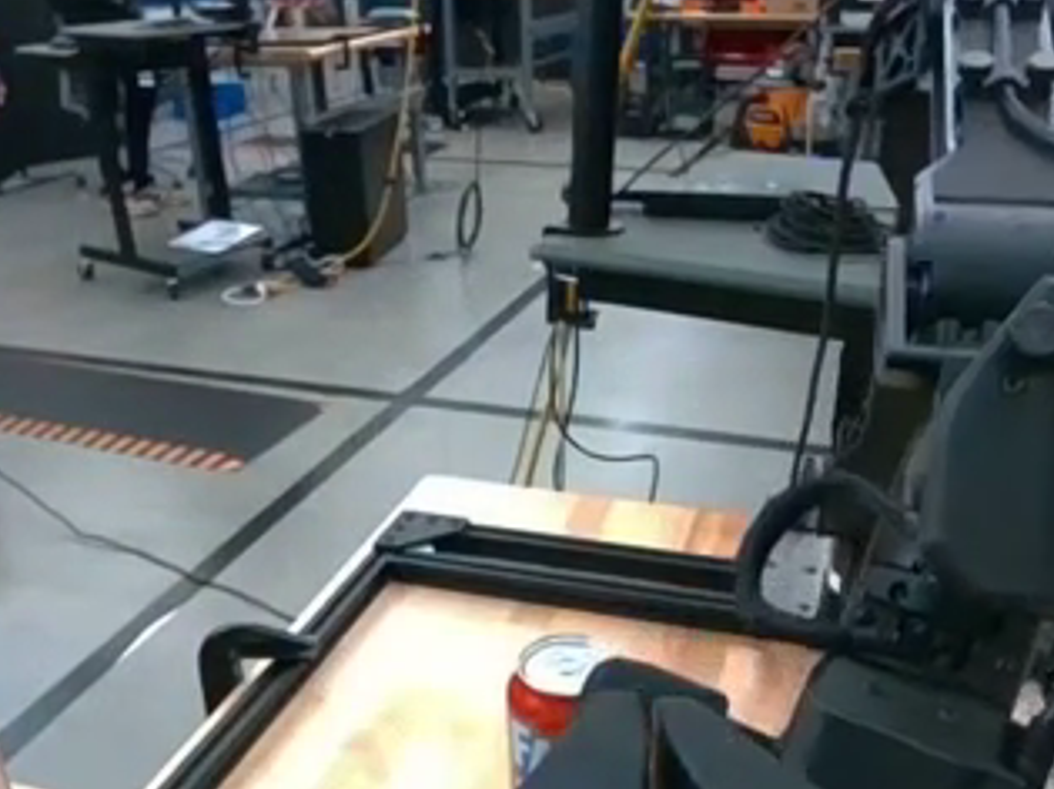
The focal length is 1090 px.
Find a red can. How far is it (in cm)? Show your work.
Location: (557, 660)
Edge pixels: (509, 755), (575, 635)
Size in the image = √((575 − 509)² + (755 − 635)²) = 137 px
True size ≈ 7.1 cm
Depth = focal length × true size / size in the image = 1090 × 7.1 / 137 = 56.5 cm
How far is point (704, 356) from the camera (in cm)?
363.2
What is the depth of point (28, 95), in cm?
534.9
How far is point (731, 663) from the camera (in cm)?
75.5
